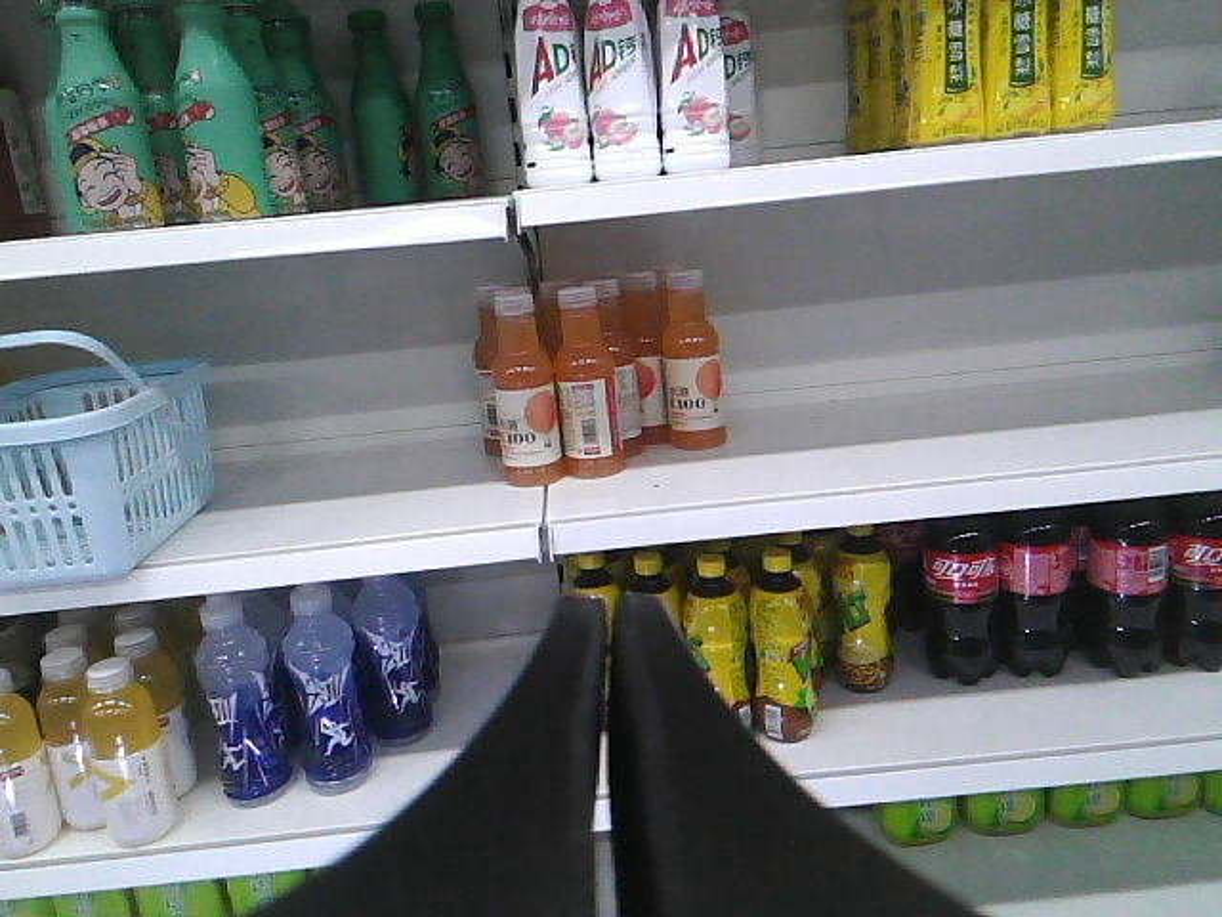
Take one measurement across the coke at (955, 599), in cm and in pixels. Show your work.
True span ≈ 6.8 cm
Endpoints: (927, 599), (991, 599)
Apparent span = 991 - 927 = 64 px
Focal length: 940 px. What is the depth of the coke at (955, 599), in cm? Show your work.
Depth = focal length · true span / apparent span = 940 · 6.8 / 64 = 99.9 cm
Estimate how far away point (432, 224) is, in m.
0.790
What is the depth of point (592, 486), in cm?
96.0
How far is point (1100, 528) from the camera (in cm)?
104.4
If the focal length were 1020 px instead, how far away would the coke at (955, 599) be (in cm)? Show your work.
Depth = focal length · true span / apparent span = 1020 · 6.8 / 64 = 108.4 cm
